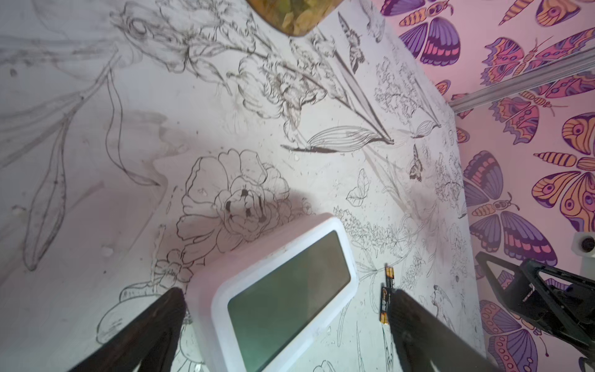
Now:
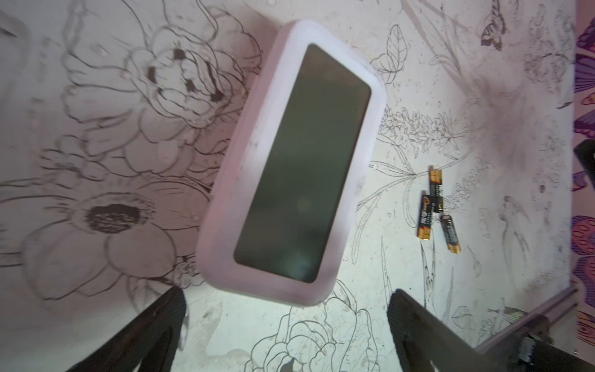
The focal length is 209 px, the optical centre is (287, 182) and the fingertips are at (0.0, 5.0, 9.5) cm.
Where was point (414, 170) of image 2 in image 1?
[376, 267]
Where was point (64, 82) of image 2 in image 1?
[180, 213]
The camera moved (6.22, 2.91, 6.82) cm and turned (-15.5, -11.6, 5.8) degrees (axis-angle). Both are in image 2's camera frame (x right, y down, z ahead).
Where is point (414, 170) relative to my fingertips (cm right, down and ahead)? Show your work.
Same point in image 1: (376, 267)
Lens distortion: small, but non-square pixels can throw off triangulation
Depth: about 21.8 cm
Right of the camera = (x - centre x) * depth / focal length = (414 - 287) * 21.8 / 209 = 13.2 cm
Down from the camera = (y - centre y) * depth / focal length = (170 - 182) * 21.8 / 209 = -1.3 cm
From the fingertips = (right, down, depth) - fingertips = (13.2, -1.3, 21.8) - (0.0, 5.0, 9.5) = (13.2, -6.3, 12.3) cm
Would closing now pinch that exact spot? no
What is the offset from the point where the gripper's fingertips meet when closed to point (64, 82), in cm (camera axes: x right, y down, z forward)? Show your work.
Same point in image 1: (180, 213)
Lens distortion: small
Corrected for the turn = (180, 213) rotated by (15.5, 11.6, -5.8) degrees = (230, 164)
Disparity in x = 230 - 64 = 166 px
Pixels from centre = 230 - 287 = -57 px
Depth = (focal length * move right - pixels from centre * move ahead) / disparity = (209 * 6.22 - (-57) * 6.82) / 166 = (1299.98 - (-388.74)) / 166 = 1688.72 / 166 = 10.2 cm
Right of the camera: about -10.9 cm
Down from the camera: about -4.6 cm
From the fingertips = (right, down, depth) - fingertips = (-10.9, -4.6, 10.2) - (0.0, 5.0, 9.5) = (-10.9, -9.6, 0.7) cm
Would closing now pinch that exact spot? no
